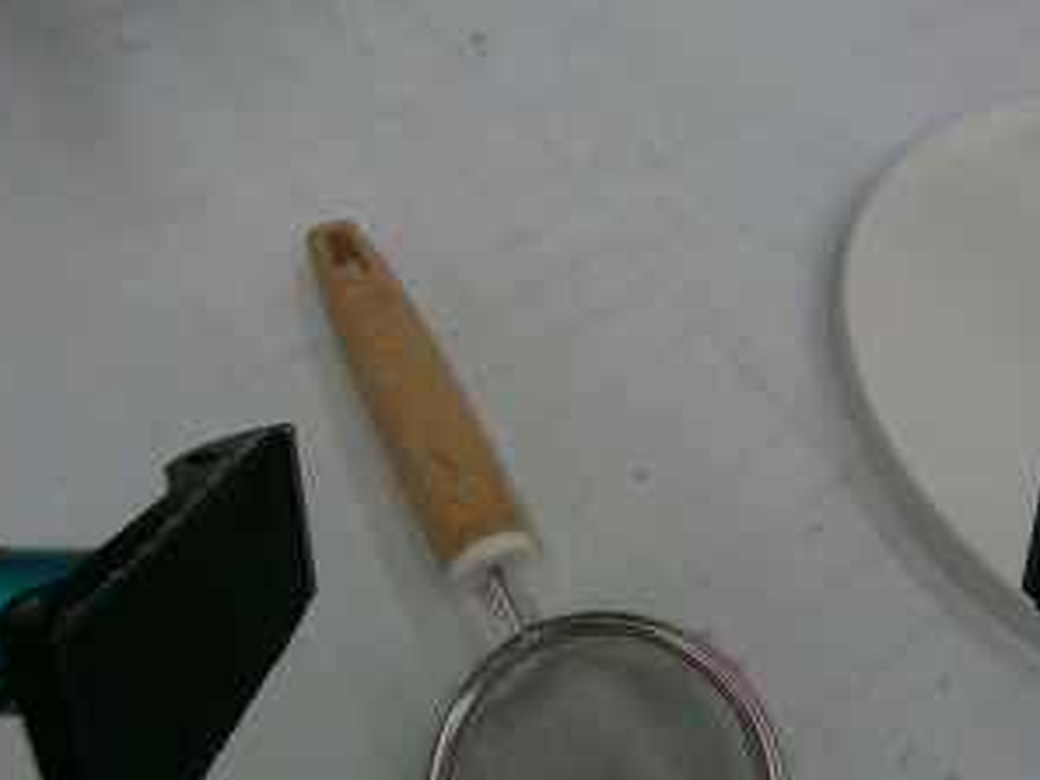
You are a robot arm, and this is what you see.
Operator: The strainer won't move. To reach it, does the handle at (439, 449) go up or down in the image?
Robot: down
Operator: Which way along the image's horizontal axis does the handle need to go to meet the strainer? Reply with left or right.
Robot: right
Operator: Is the handle more than 0.99 cm wide? Write 1 for yes and 0 for no.
Robot: 1
